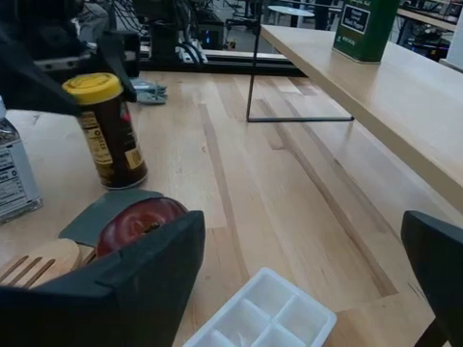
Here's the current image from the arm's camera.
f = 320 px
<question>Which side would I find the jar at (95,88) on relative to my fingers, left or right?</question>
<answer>Hmm, left.</answer>
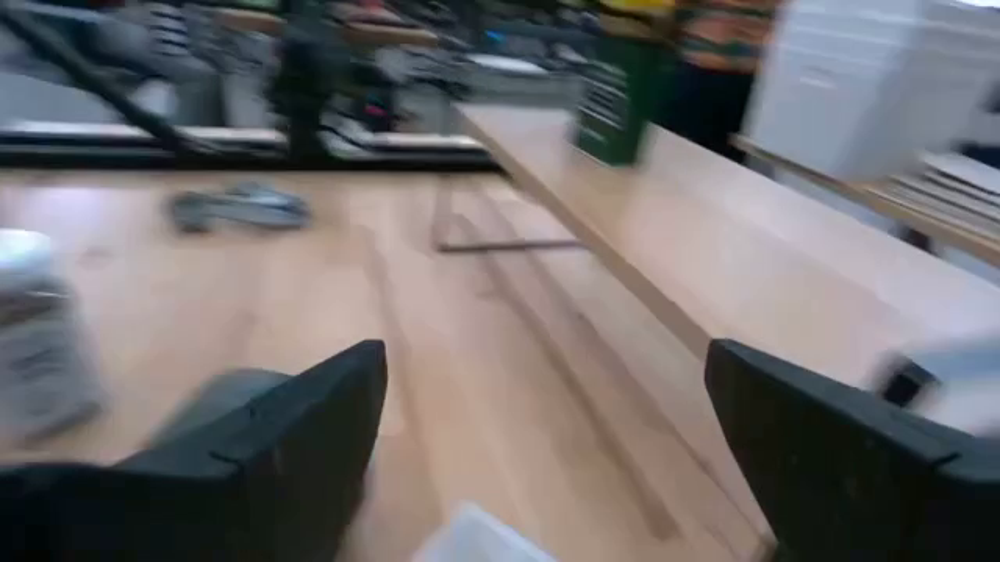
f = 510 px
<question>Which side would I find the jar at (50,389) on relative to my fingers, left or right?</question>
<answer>Hmm, left.</answer>
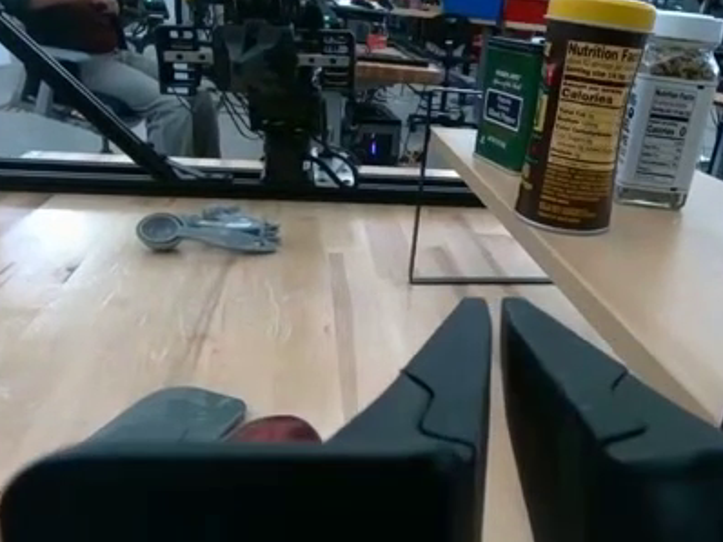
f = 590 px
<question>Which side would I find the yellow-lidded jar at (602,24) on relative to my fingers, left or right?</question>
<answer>Hmm, right.</answer>
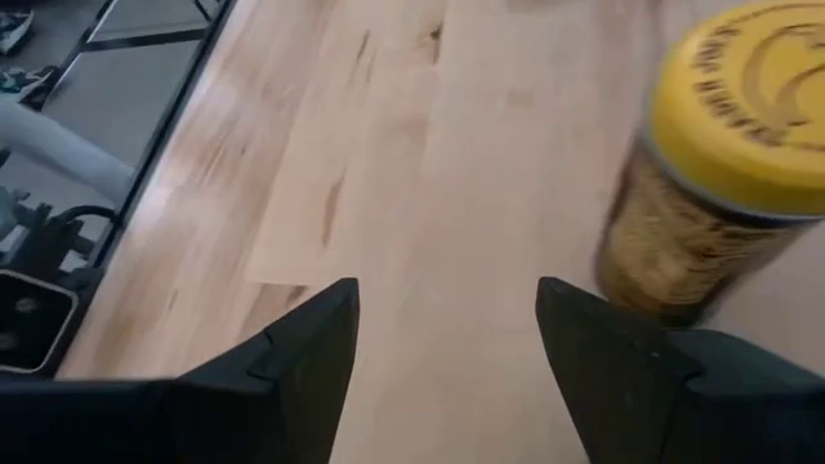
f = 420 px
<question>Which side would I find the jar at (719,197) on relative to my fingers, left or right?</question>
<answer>Hmm, right.</answer>
